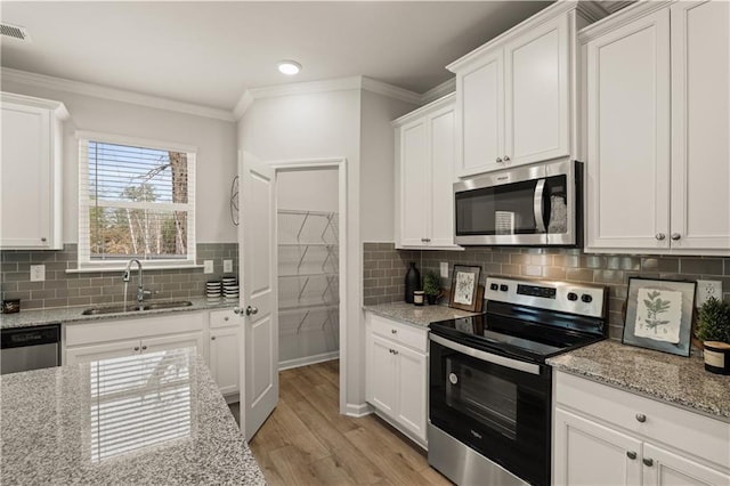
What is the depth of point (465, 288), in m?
2.738
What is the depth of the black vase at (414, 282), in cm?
301.6
